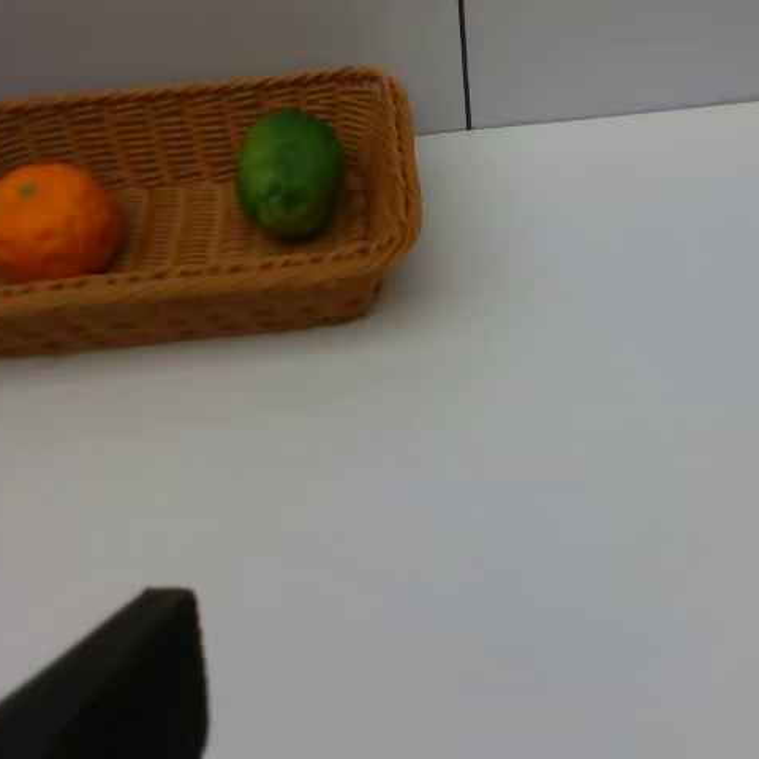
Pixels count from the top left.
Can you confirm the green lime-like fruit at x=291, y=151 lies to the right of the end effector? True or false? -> false
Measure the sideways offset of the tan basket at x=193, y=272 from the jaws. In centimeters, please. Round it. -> left by 14 centimeters
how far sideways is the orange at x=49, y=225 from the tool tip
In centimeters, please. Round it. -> left by 22 centimeters
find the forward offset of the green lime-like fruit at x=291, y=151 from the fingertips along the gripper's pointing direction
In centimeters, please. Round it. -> roughly 40 centimeters
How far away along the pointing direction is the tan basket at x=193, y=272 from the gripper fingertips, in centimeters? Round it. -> roughly 34 centimeters
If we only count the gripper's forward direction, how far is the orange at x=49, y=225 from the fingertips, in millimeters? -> roughly 375 millimeters
